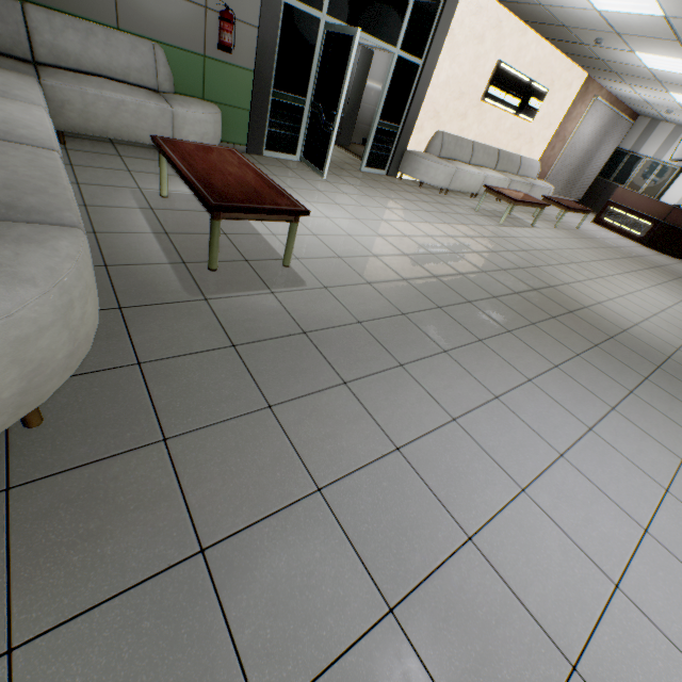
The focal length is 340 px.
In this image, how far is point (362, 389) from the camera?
2074 millimetres

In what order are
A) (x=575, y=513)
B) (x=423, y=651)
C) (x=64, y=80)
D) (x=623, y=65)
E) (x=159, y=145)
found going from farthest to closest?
1. (x=623, y=65)
2. (x=64, y=80)
3. (x=159, y=145)
4. (x=575, y=513)
5. (x=423, y=651)

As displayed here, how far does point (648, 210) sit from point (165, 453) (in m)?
13.8

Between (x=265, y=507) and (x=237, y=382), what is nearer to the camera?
(x=265, y=507)

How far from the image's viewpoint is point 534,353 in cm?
305

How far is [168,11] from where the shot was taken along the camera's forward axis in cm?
420

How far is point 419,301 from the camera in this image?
127 inches

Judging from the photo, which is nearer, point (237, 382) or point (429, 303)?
point (237, 382)

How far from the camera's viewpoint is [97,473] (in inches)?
51.4

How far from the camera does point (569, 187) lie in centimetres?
1253

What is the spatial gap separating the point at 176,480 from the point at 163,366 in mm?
660

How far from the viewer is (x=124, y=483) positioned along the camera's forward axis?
51.4 inches

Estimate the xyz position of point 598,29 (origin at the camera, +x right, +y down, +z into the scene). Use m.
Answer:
(4.55, -5.51, 6.02)

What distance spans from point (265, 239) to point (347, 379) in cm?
191

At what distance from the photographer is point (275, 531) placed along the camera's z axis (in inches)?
52.1

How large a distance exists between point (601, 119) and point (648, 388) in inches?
476

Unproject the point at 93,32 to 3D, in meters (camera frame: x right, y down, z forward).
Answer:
(-2.78, -3.47, 3.83)

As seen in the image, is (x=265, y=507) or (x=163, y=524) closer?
(x=163, y=524)

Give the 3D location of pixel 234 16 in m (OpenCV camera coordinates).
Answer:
(-1.39, -4.24, 4.46)

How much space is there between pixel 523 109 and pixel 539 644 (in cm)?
1094

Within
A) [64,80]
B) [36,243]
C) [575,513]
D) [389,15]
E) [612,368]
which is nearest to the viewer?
[36,243]

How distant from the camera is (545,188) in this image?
1008cm

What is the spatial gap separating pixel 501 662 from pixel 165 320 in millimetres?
2226
